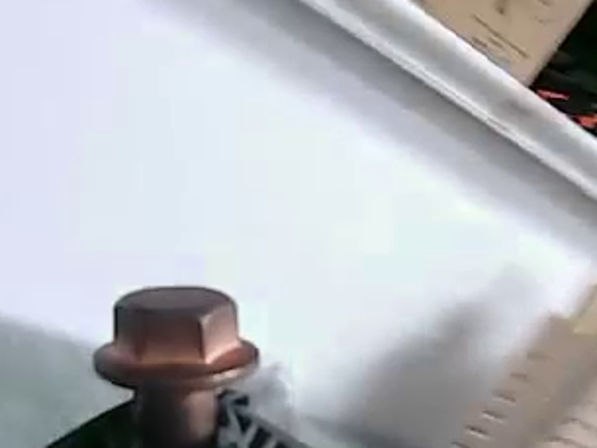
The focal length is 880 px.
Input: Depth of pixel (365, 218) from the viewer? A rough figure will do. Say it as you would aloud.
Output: five hundred seventy-four millimetres
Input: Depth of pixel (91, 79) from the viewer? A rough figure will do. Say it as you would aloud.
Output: four hundred fifty-four millimetres
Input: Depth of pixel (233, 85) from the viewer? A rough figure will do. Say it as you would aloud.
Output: four hundred ninety-two millimetres
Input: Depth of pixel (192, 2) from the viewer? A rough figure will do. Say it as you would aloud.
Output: four hundred sixty-two millimetres
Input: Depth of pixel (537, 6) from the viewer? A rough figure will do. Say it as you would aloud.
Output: six hundred eleven millimetres
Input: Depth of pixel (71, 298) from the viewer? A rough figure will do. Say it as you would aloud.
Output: five hundred three millimetres
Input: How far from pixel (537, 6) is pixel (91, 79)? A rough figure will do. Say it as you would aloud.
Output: three hundred thirteen millimetres
